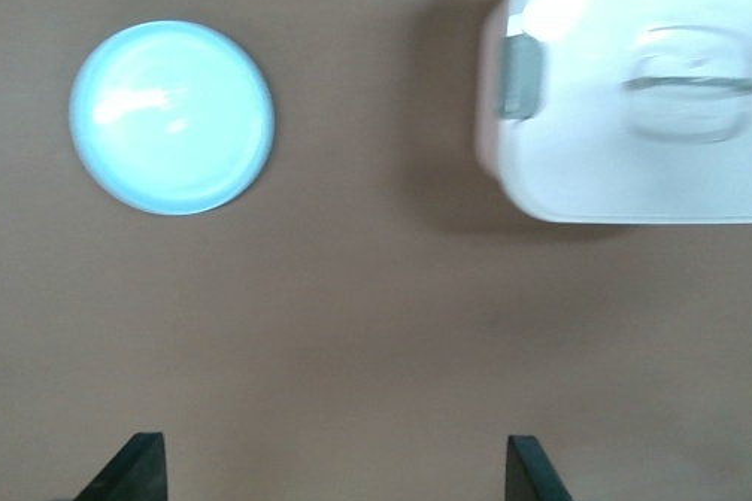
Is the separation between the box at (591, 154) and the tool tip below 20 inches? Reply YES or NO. YES
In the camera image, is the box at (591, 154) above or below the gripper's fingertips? above
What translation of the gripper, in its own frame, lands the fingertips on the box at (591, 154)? right: 7.8 inches, up: 4.5 inches and forward: 13.4 inches
